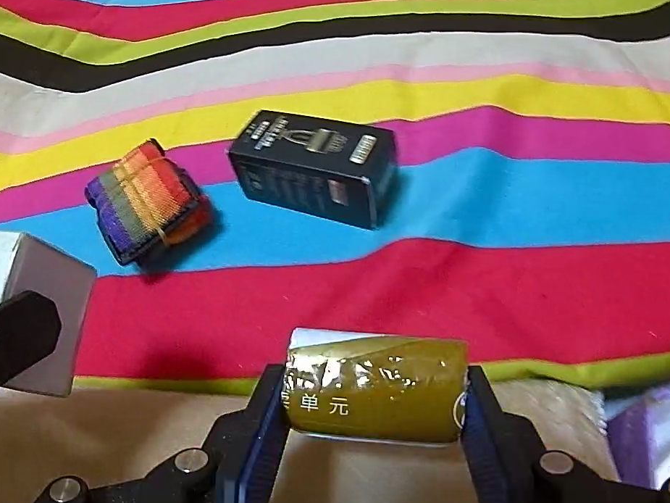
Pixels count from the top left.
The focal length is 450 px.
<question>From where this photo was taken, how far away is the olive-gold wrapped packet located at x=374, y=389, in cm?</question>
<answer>about 10.2 cm</answer>
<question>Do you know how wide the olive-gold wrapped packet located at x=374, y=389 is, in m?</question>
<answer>about 0.026 m</answer>
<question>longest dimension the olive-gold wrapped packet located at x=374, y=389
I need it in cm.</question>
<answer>about 4.4 cm</answer>
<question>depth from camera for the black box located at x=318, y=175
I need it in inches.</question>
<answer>about 8.4 in</answer>
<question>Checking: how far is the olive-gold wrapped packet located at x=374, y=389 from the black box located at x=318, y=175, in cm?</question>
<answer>about 13.5 cm</answer>
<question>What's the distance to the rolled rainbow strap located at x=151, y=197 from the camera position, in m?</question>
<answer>about 0.222 m</answer>
